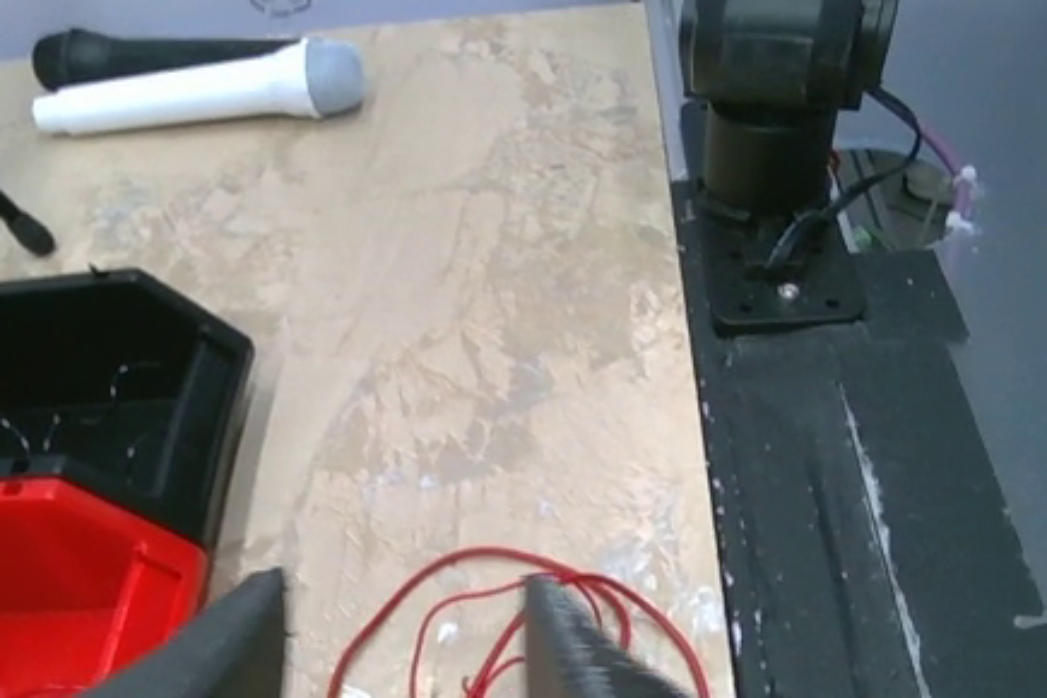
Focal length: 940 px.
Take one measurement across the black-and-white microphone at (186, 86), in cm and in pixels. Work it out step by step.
True size ≈ 23.2 cm
Edge pixels: (38, 98), (362, 74)
Size in pixels = √((362 − 38)² + (98 − 74)²) = 325 px
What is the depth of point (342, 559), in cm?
40.1
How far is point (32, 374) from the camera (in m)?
0.459
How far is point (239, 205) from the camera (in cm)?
58.0
